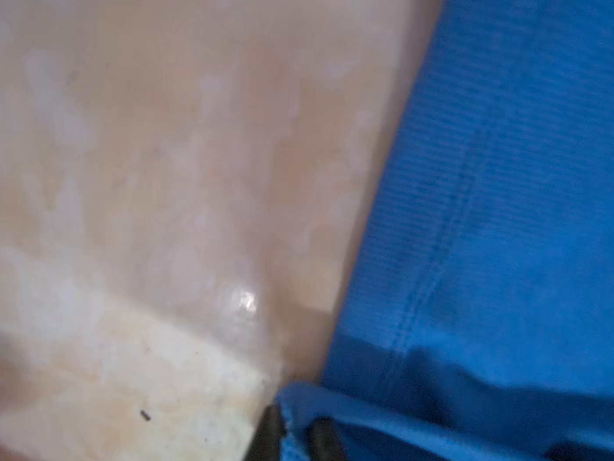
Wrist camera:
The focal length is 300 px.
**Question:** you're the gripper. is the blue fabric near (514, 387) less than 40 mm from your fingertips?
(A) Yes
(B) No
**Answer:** B

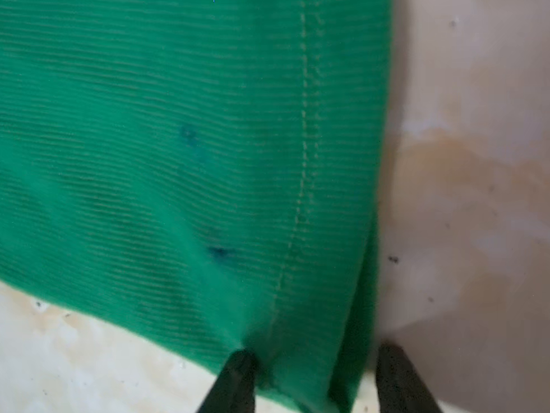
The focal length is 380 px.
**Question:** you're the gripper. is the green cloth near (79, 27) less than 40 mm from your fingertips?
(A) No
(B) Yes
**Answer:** A

